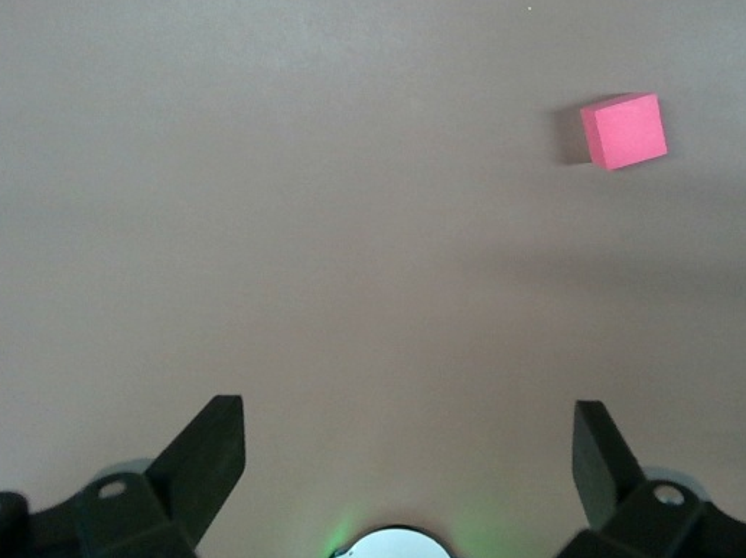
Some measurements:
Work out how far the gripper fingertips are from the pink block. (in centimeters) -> 43.2 centimeters, roughly.
